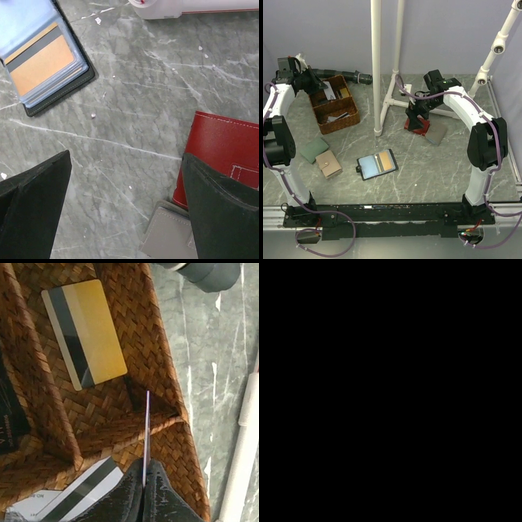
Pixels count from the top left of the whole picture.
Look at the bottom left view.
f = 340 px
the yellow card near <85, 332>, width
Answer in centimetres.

roughly 5 centimetres

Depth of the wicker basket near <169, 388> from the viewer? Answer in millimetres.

roughly 270 millimetres

